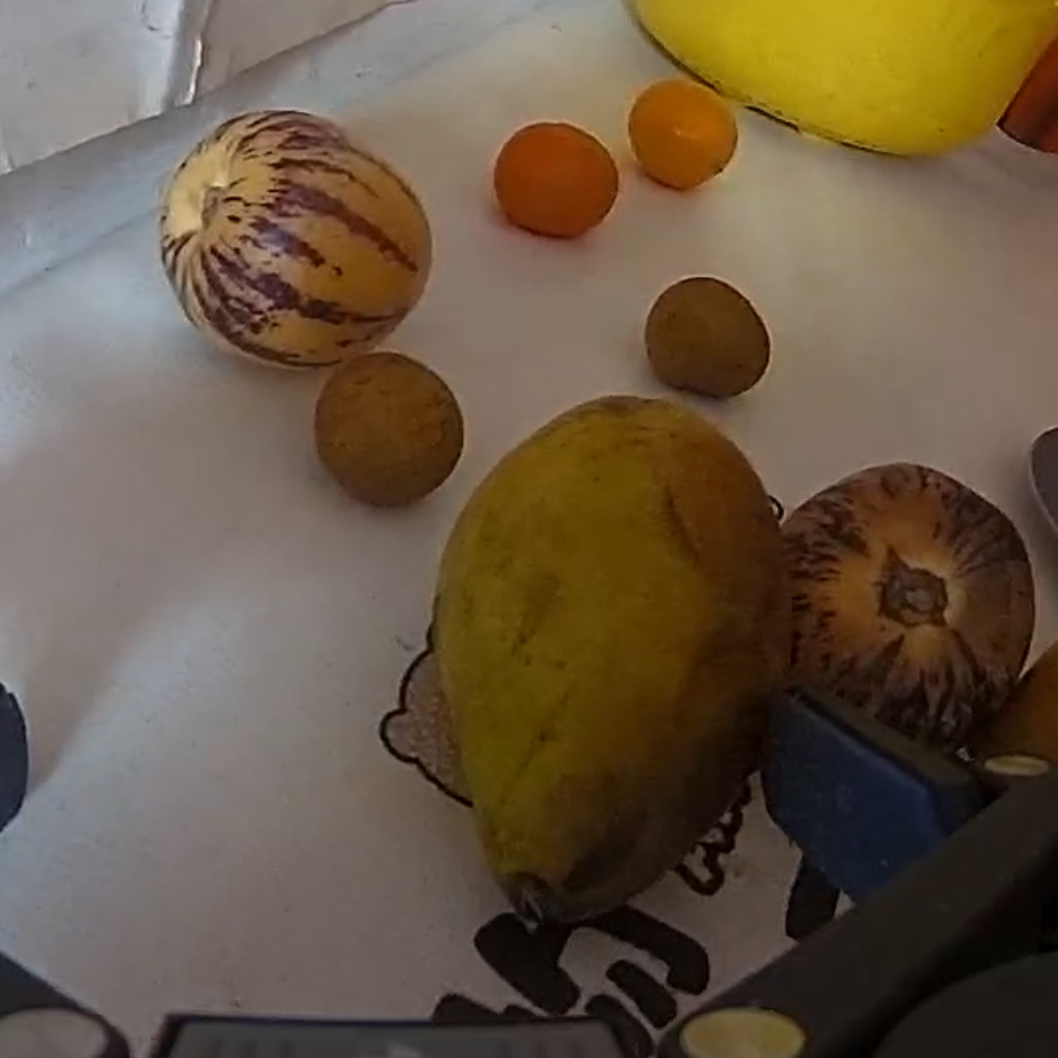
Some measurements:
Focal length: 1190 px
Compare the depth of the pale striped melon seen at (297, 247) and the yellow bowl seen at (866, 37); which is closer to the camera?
The pale striped melon is closest.

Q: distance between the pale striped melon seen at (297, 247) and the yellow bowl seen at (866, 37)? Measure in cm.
approx 26.8 centimeters

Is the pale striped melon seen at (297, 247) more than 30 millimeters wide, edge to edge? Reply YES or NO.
YES

